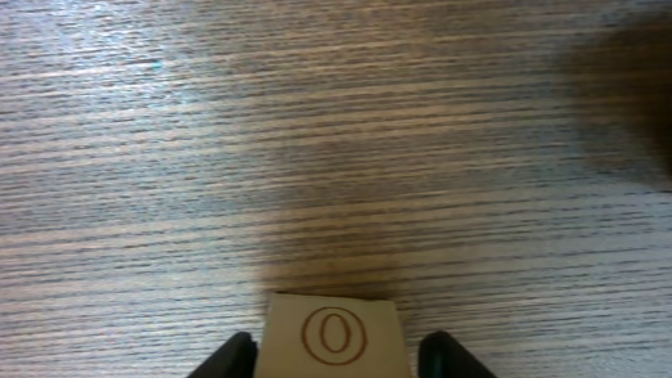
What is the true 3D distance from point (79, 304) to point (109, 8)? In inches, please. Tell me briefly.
A string stretched from point (79, 304) to point (109, 8) would measure 2.8 in.

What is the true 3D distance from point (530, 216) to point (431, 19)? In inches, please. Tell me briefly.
A string stretched from point (530, 216) to point (431, 19) would measure 2.0 in.

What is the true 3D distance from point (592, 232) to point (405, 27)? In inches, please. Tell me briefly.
A string stretched from point (592, 232) to point (405, 27) would measure 2.6 in.

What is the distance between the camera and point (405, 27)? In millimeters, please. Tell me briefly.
From the lens, point (405, 27) is about 84 mm away.

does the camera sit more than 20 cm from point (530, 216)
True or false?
False

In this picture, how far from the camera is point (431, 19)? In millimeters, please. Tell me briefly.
Looking through the camera, point (431, 19) is about 84 mm away.

